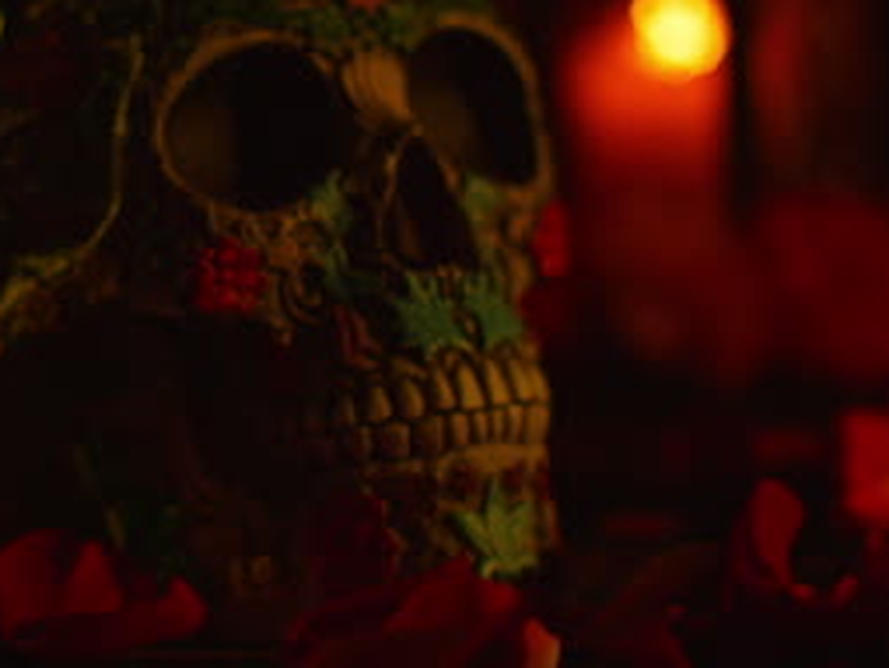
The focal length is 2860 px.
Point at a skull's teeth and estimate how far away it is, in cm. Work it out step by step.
Pixel: (428, 414)
Opposite edges: (295, 435), (547, 393)
Size in pixels = √((547 - 295)² + (435 - 393)²) = 255 px
True size ≈ 4.6 cm
Depth = focal length · true size / size in pixels = 2860 · 4.6 / 255 = 51.6 cm
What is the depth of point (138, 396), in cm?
52.3
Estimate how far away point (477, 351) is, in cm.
52.4
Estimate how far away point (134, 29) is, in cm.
51.9
